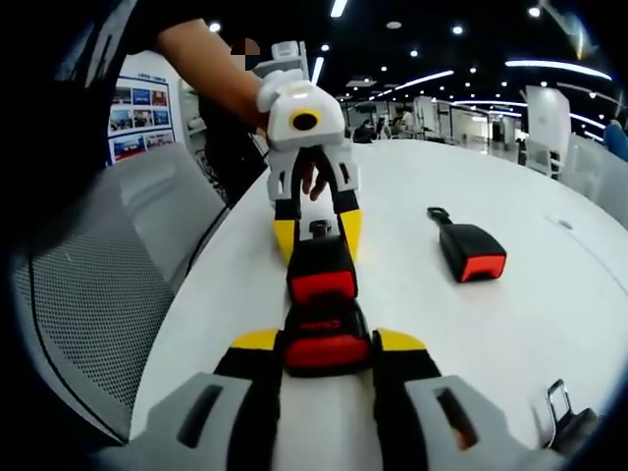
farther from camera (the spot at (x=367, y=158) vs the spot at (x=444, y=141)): the spot at (x=444, y=141)
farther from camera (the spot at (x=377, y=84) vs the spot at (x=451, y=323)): the spot at (x=377, y=84)
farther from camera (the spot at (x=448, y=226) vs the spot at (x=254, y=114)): the spot at (x=254, y=114)
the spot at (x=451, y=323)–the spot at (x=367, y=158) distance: 0.712 m
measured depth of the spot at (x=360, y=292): 0.163 m
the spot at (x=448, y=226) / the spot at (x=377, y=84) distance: 6.525 m
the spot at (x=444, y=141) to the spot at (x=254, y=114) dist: 5.763 m
